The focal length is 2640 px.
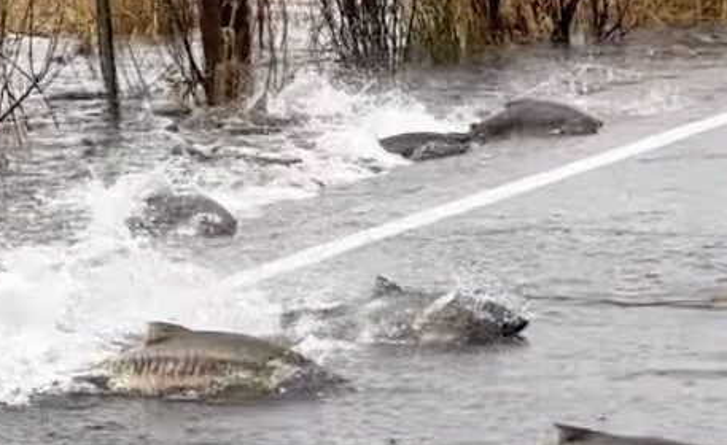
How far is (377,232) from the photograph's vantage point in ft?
36.6

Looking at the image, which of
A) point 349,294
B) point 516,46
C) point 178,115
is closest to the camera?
point 349,294

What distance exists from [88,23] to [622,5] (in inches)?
153

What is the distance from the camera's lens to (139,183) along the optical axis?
1240 centimetres

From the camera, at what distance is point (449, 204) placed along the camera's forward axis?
39.2ft

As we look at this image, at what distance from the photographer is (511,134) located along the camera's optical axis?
14150mm

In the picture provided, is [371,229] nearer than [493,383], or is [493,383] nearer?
[493,383]

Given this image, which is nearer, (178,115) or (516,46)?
(178,115)

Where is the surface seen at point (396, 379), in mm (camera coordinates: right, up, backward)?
(106, -495, -8348)

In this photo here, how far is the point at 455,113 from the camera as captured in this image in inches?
595

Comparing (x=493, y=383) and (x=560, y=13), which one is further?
(x=560, y=13)

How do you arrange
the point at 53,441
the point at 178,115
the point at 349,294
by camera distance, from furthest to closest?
the point at 178,115 → the point at 349,294 → the point at 53,441

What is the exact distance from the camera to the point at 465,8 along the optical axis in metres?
18.4

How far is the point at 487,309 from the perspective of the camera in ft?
29.3

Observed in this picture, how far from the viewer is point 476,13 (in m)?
18.5

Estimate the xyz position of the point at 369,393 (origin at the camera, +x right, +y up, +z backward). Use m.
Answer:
(0.02, -0.53, -8.13)

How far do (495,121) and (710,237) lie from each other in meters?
3.41

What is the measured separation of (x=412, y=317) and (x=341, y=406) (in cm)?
112

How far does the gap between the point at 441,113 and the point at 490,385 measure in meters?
6.99

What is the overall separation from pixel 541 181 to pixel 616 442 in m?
5.73

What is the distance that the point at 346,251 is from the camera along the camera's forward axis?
10.6 metres

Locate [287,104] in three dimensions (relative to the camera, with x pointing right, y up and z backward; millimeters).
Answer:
(-437, 678, -15143)

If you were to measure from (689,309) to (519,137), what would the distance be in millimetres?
4763
